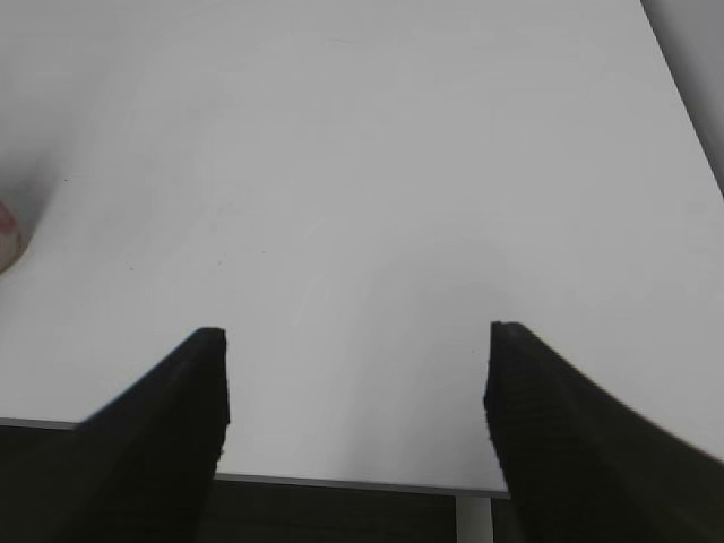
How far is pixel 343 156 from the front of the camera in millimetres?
482

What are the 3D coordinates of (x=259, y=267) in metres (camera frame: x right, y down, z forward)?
(-0.079, 0.012, 0.418)

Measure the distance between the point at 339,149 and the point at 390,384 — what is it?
218mm

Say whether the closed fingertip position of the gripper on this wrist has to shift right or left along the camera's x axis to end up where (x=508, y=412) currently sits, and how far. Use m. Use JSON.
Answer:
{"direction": "right", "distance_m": 0.029}

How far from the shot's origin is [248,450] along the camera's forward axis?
13.46 inches

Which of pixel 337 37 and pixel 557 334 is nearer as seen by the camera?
pixel 557 334

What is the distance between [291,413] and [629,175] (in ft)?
1.091

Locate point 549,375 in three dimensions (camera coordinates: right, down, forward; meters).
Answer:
(0.031, 0.021, 0.094)

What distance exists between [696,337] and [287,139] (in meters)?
0.352

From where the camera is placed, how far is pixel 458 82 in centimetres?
53.5

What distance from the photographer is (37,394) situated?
36.4cm

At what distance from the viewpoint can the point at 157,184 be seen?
0.467 metres

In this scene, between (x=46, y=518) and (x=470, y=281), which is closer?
(x=46, y=518)

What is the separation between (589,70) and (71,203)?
484 millimetres

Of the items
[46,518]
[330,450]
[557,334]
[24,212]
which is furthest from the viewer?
[24,212]

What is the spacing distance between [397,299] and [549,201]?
15.4 cm

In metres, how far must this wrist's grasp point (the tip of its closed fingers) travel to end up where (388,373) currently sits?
0.254

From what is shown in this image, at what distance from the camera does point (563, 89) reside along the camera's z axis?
0.526m

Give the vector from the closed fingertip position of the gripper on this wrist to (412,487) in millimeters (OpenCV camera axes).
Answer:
(29, 114, 209)

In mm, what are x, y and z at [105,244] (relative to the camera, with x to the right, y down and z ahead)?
(-200, -5, 432)

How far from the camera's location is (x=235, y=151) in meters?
0.488

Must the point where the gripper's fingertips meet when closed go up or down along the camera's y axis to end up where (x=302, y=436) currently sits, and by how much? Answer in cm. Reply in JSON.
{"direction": "down", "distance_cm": 9.0}

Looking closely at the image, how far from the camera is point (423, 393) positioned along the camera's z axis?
0.360 m

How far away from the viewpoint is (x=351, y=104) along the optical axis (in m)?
0.519

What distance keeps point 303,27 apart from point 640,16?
355 mm

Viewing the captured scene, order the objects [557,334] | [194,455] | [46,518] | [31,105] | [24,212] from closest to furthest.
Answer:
1. [46,518]
2. [194,455]
3. [557,334]
4. [24,212]
5. [31,105]

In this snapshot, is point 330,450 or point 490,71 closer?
point 330,450
